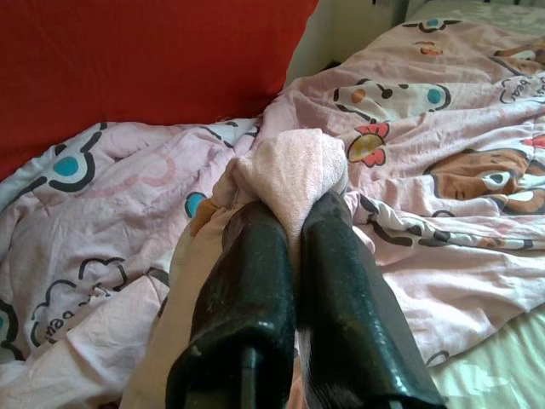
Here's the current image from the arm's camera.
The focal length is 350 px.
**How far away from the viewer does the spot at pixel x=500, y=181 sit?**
47.1 cm

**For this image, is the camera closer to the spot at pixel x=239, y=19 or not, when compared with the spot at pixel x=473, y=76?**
Yes

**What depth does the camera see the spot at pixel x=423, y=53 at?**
80.1 cm

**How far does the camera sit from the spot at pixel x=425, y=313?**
34.0 cm

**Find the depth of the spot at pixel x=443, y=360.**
33.3 cm

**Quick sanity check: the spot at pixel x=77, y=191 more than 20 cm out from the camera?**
Yes

